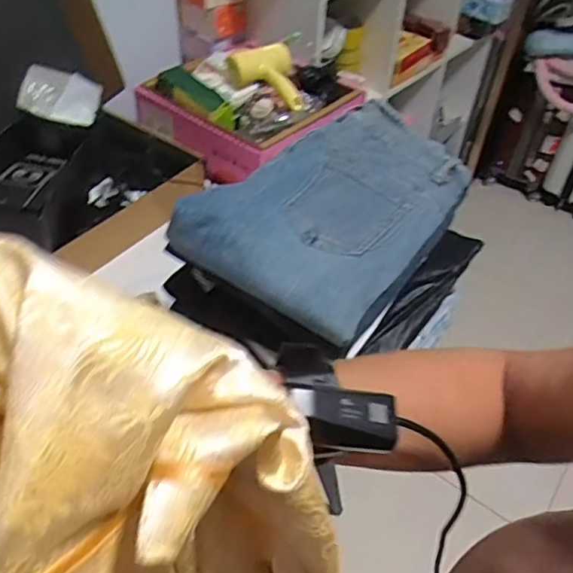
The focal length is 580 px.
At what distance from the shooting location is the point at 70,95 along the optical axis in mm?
828

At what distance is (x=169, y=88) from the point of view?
1.024 meters

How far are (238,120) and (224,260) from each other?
0.551 meters

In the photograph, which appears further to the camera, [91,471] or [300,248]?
[300,248]

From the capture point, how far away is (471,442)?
0.365m

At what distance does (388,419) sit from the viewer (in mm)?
328

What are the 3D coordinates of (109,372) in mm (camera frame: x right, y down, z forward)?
(-67, 32, 217)

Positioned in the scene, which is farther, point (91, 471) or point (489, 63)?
point (489, 63)

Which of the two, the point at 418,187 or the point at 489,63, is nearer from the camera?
the point at 418,187

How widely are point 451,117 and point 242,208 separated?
1646 millimetres

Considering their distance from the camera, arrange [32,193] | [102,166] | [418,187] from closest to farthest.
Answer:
[418,187]
[32,193]
[102,166]

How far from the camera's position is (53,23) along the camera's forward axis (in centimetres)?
93.9

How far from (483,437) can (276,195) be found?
0.365m

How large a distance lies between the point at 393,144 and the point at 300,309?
27.3 centimetres

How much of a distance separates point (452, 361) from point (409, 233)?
29.4cm

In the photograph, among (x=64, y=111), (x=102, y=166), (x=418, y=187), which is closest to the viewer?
(x=418, y=187)

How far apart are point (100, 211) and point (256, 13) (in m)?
0.577

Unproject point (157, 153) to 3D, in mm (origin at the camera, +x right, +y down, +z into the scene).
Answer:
(-226, -232, 1011)

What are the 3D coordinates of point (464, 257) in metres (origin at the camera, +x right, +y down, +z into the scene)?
(0.242, -0.039, 0.781)

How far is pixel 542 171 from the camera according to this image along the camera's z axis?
7.096 ft

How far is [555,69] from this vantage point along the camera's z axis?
1.987m

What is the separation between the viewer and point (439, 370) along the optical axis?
0.370 m

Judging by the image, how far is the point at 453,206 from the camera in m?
0.699
